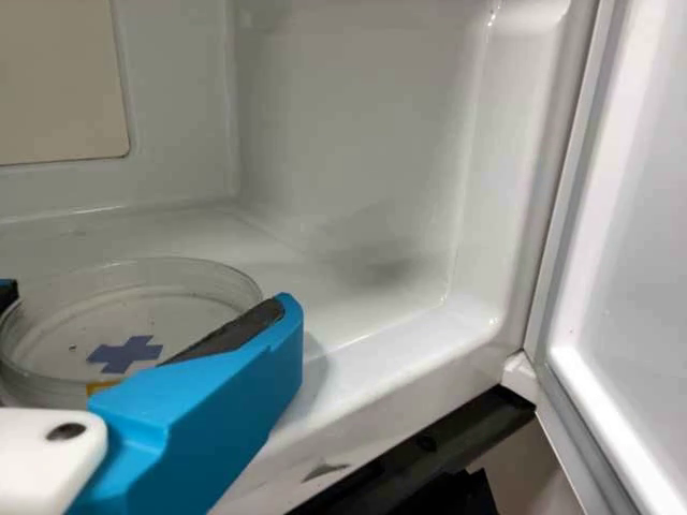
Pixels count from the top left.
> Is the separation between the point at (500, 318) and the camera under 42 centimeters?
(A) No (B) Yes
(B) Yes
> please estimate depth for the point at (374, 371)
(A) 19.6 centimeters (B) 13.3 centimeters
(A) 19.6 centimeters
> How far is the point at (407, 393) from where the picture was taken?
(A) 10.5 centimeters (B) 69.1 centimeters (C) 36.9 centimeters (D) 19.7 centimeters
(D) 19.7 centimeters
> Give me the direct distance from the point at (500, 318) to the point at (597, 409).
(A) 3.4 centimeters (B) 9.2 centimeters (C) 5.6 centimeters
(C) 5.6 centimeters
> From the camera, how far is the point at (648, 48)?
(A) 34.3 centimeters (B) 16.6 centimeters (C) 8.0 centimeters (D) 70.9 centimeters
(B) 16.6 centimeters
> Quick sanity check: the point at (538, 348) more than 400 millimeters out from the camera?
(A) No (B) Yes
(A) No
